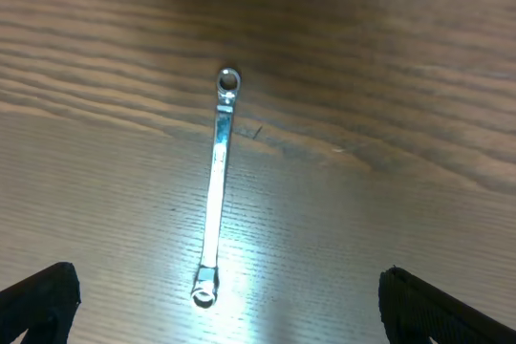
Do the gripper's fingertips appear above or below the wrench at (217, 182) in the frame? Below
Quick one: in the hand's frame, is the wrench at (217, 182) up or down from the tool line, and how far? Down: 2.7 centimeters
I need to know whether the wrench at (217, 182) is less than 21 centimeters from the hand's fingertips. Yes
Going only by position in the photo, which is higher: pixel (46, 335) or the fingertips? The fingertips
